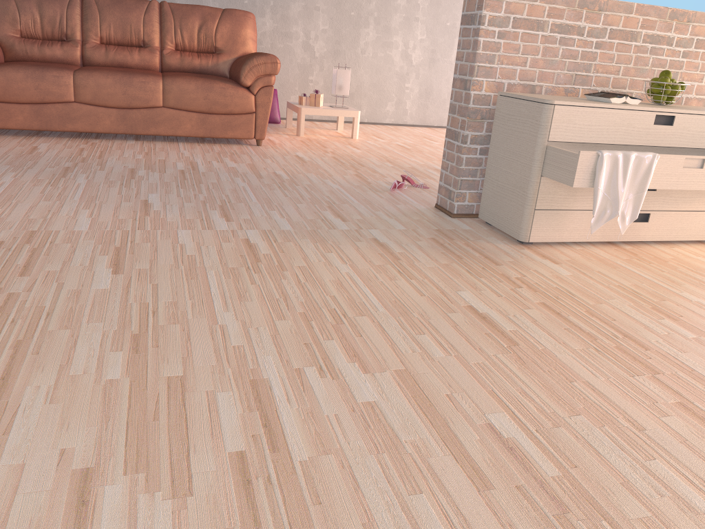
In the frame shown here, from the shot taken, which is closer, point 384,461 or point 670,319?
point 384,461

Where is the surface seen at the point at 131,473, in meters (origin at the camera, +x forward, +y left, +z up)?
(1.07, 0.39, -0.37)

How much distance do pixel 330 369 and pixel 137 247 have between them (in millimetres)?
1058

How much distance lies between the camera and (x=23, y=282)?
71.5 inches

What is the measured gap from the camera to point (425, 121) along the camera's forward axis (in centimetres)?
668

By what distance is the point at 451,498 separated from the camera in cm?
109

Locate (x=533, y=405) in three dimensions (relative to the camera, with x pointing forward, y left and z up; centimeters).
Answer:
(141, -42, -32)

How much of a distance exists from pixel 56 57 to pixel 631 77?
385cm

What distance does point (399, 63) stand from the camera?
6.37m

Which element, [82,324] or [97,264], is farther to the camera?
[97,264]

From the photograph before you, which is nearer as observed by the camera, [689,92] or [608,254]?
[608,254]

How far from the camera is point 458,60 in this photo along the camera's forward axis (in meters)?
2.91

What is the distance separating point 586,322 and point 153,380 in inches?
50.7

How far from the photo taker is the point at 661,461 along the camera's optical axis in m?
1.24

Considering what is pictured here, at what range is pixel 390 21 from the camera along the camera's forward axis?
6.20m

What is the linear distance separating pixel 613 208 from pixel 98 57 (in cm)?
383

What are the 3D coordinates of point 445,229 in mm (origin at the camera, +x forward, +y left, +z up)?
(2787, -423, 162)

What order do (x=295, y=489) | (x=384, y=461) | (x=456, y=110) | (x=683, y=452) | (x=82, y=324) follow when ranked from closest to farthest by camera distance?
1. (x=295, y=489)
2. (x=384, y=461)
3. (x=683, y=452)
4. (x=82, y=324)
5. (x=456, y=110)

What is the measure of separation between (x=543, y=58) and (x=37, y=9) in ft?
12.0

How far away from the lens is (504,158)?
274 centimetres

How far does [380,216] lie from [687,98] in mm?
1744

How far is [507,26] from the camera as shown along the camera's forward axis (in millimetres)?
2746

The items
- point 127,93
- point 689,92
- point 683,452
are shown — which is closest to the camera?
point 683,452
